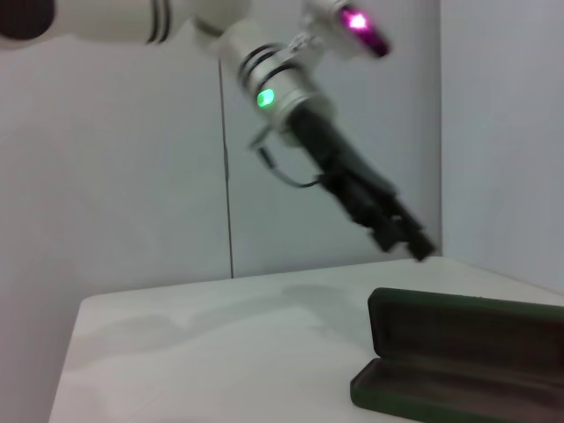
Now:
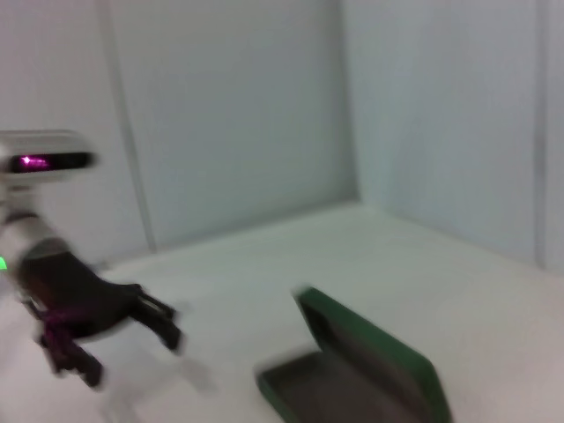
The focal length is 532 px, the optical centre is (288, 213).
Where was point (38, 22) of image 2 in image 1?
[167, 57]
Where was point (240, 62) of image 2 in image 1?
[340, 119]
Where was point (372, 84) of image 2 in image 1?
[468, 154]
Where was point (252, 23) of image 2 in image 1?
[357, 85]
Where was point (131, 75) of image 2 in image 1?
[240, 117]
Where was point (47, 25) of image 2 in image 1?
[174, 61]
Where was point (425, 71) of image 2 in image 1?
[532, 141]
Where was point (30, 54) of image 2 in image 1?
[154, 84]
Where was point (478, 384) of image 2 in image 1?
out of view
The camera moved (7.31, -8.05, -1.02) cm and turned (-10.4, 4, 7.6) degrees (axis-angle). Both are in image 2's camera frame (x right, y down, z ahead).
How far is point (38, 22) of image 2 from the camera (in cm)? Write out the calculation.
Match in image 1: (167, 57)
Lens distortion: small
Without the rotation = (167, 57) rotated by (10.4, -4, -7.6) degrees = (89, -37)
Disparity in y = -37 - 22 = -59 px
Pixels from centre = -37 - 213 = -250 px
Depth = (focal length × move down - pixels from centre × move ahead) / disparity = (532 × (-8.05) - (-250) × (-1.02)) / (-59) = (-4282.6 - 255) / (-59) = -4537.6 / (-59) = 76.9 cm
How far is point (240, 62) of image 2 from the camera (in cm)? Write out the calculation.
Match in image 1: (340, 119)
Lens distortion: small
Without the rotation = (340, 119) rotated by (10.4, -4, -7.6) degrees = (284, 12)
Disparity in y = 12 - 62 = -50 px
Pixels from centre = 12 - 213 = -201 px
Depth = (focal length × move down - pixels from centre × move ahead) / disparity = (532 × (-8.05) - (-201) × (-1.02)) / (-50) = (-4282.6 - 205.02) / (-50) = -4487.62 / (-50) = 89.8 cm
